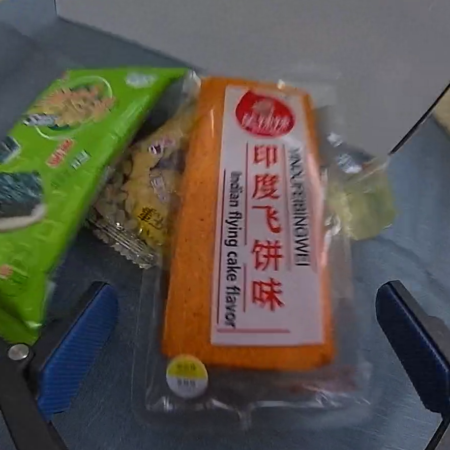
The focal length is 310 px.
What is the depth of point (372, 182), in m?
0.134
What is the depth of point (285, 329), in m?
0.089
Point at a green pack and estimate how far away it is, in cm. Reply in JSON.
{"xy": [66, 163], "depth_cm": 10.9}
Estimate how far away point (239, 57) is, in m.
0.176
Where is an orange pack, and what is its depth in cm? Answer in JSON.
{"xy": [247, 294], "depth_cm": 9.4}
